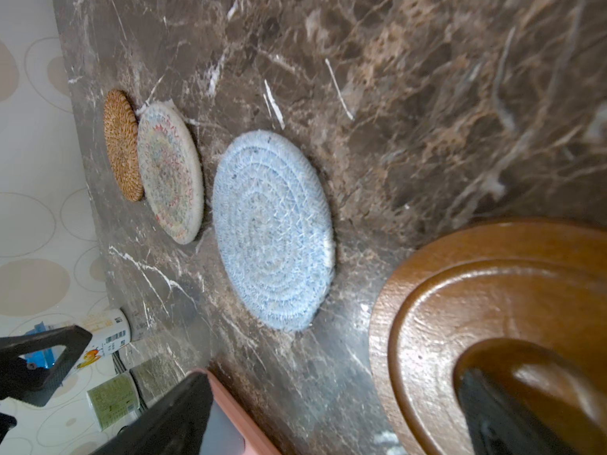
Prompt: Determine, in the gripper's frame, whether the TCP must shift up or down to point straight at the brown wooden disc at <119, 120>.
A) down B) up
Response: B

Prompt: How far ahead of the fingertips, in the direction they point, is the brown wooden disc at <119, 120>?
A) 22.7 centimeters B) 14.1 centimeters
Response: A

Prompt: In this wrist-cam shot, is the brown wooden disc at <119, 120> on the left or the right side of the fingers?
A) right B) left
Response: B

